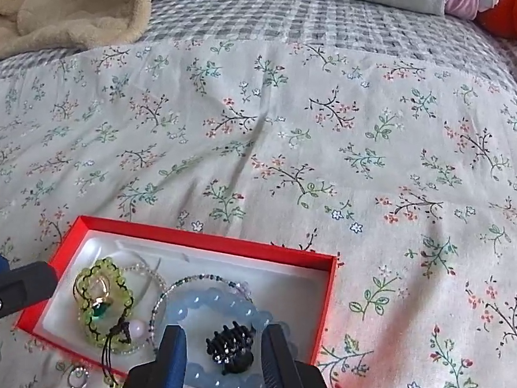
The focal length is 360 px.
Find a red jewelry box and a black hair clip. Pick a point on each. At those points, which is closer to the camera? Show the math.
Red jewelry box: pixel (282, 270), depth ≈ 19.7 cm
Black hair clip: pixel (230, 345), depth ≈ 17.0 cm
Comparison: 17.0 < 19.7
Closer to the camera: black hair clip
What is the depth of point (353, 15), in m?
0.462
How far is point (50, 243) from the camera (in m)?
0.299
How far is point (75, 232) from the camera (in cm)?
23.6
